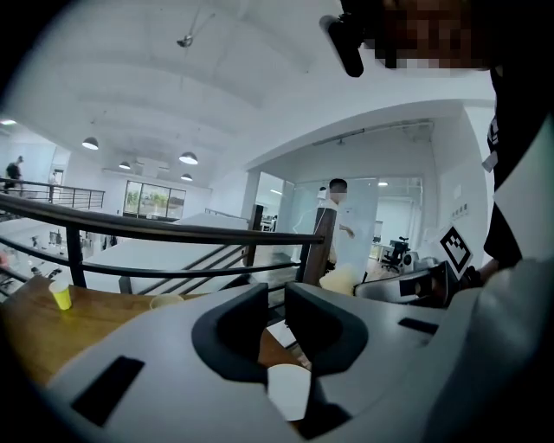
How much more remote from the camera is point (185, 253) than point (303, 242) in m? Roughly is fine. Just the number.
0.8
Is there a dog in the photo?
No, there is no dog in view.
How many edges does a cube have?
12 edges
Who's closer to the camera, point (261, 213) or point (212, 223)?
point (212, 223)
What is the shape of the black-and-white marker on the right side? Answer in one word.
Square
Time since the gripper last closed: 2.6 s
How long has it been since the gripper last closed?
2.6 seconds
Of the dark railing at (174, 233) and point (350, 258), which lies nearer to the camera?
dark railing at (174, 233)
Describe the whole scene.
This is a wide fisheye view of a bright, white indoor space with an upper level, dark railings and lamps hanging from the ceiling. A gripper with black jaws fills the foreground, and a wooden surface with a yellow cup is on the left. A person in a light top stands near glass panels in the background.
